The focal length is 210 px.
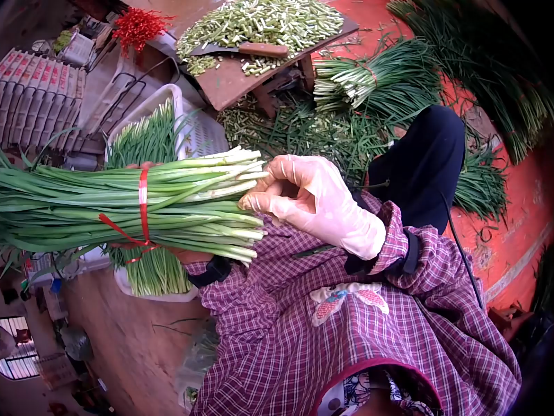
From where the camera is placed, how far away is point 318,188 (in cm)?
19.0

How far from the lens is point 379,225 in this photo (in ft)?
0.687

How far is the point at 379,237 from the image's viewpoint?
0.199m

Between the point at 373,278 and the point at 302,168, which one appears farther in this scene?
the point at 373,278

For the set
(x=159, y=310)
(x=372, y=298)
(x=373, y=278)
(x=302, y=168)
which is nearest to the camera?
(x=302, y=168)

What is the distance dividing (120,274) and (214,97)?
70.8 cm

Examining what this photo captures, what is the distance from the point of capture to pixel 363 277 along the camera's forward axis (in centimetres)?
32.1

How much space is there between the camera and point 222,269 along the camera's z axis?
29.6cm

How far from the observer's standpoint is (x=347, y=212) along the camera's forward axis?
0.642 feet

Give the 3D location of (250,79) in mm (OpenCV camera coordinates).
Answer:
(-50, -285, 409)

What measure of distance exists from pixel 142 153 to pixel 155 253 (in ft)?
1.038

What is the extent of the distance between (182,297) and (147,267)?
141 mm

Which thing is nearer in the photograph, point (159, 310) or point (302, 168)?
point (302, 168)

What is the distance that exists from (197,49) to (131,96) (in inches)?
23.20

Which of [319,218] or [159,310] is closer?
[319,218]

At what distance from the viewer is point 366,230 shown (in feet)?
0.659

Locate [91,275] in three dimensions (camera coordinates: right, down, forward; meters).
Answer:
(-1.862, 0.700, 1.450)

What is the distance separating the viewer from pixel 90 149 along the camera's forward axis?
1132 mm

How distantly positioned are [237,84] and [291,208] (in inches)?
14.52

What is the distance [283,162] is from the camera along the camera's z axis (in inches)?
8.12

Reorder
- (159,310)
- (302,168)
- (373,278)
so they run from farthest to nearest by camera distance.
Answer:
1. (159,310)
2. (373,278)
3. (302,168)

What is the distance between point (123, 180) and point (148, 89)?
980 millimetres

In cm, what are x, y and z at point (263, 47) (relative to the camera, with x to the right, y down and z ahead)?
(-1.7, -34.8, 36.4)
